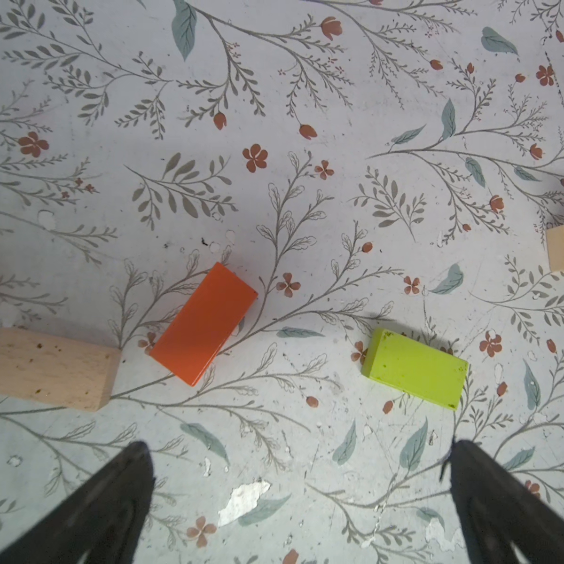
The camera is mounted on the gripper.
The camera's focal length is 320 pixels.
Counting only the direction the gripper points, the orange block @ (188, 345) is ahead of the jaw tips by 8 cm.
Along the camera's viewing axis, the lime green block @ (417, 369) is 19 cm out.
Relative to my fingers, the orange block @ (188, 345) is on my left.
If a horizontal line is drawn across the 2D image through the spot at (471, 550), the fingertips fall above it.
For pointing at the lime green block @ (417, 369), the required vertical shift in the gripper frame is down.
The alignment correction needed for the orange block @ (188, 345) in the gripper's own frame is 6 cm to the left and 2 cm down.
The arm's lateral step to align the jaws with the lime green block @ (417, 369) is 7 cm to the right.
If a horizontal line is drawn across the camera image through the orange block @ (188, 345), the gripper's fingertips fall below it.
